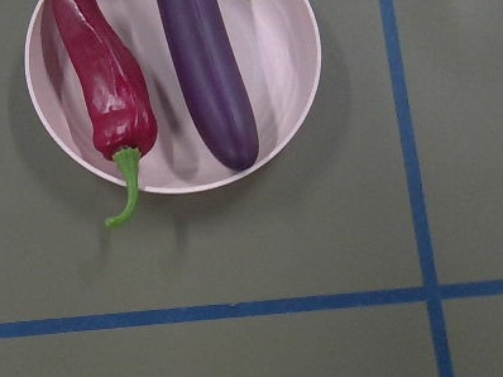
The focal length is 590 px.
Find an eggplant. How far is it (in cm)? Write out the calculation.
Pixel: (216, 99)
Edges: (174, 65), (231, 47)
Span in the image = √((231 - 174)² + (65 - 47)²) = 60 px
True span ≈ 3.9 cm
Depth = focal length × true span / span in the image = 590 × 3.9 / 60 = 38.4 cm
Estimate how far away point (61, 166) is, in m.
0.41
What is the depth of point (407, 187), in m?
0.41
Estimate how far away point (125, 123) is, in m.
0.37
